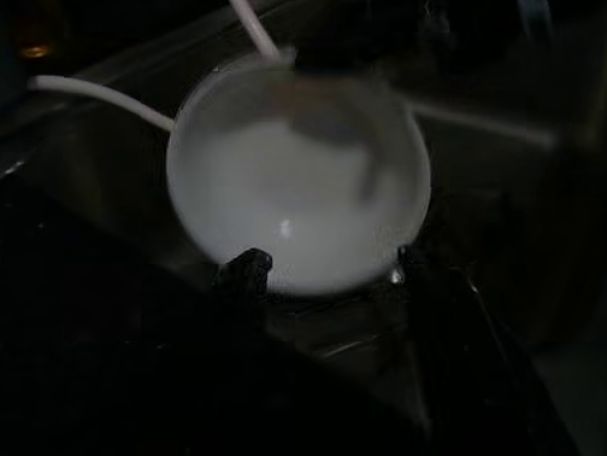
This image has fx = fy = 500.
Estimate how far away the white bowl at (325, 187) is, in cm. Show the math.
True size ≈ 13.8 cm
Edges: (168, 152), (425, 209)
Apparent size = √((425 − 168)² + (209 − 152)²) = 263 px
Depth = focal length × true size / apparent size = 500 × 13.8 / 263 = 26.2 cm
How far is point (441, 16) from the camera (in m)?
0.204
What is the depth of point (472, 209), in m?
0.477
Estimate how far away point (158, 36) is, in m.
0.418
